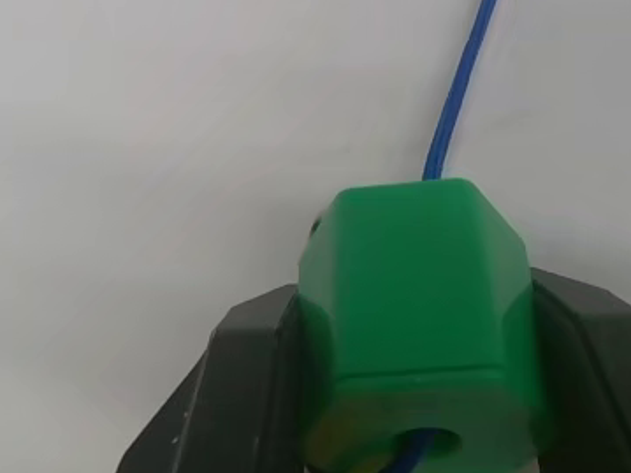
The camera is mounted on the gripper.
Operator: What's the camera depth reading for the green block at <424, 334>?
Robot: 7.5 centimeters
Operator: Could you figure out which of the spot at <341, 472> and the spot at <438, 18> is farther away?
Robot: The spot at <438, 18>
Operator: Is the spot at <278, 44> more distant from the camera than 6 centimeters? True or false?
Robot: True
Operator: How far would I have to move to get from the green block at <424, 334> to the spot at <501, 333> in a straight line?
Robot: 0.8 centimeters
